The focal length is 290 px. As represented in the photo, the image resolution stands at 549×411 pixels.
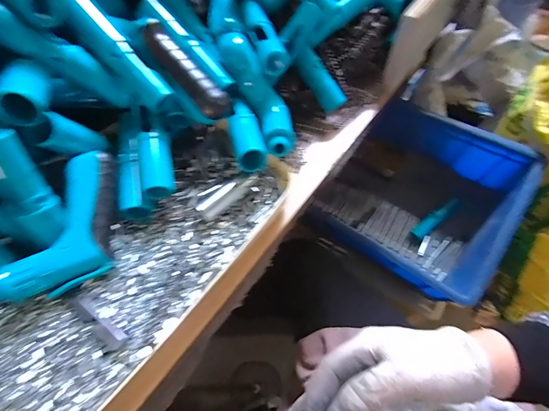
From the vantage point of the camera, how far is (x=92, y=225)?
0.250 metres

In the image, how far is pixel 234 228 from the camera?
0.300m

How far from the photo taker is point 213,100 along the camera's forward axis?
0.931 ft

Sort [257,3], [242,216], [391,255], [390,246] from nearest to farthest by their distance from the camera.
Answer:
1. [242,216]
2. [257,3]
3. [391,255]
4. [390,246]

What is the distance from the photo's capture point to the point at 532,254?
602 mm

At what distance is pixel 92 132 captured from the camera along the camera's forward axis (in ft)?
0.934

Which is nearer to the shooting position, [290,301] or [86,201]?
[86,201]

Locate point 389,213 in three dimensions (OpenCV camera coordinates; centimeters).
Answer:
(25.2, 1.7, 64.6)

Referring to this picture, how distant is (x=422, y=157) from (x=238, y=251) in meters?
0.550

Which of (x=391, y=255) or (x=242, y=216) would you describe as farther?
(x=391, y=255)

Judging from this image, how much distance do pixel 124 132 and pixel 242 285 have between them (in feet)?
0.685

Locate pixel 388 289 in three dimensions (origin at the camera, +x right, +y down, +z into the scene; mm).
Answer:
(240, 178, 619)

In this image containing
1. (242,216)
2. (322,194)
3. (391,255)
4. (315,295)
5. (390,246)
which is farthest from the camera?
(322,194)

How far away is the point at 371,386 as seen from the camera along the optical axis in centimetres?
23.0

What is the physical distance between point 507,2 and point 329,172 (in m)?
1.552

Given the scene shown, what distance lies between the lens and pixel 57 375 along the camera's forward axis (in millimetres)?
223

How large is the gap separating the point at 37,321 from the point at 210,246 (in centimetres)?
15.2

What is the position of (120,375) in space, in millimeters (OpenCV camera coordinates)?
(-120, 132, 226)

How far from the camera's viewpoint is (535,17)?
4.310ft

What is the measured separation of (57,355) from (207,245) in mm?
144

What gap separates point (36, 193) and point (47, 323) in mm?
108

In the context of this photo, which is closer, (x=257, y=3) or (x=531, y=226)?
(x=257, y=3)

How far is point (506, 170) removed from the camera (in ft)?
1.873
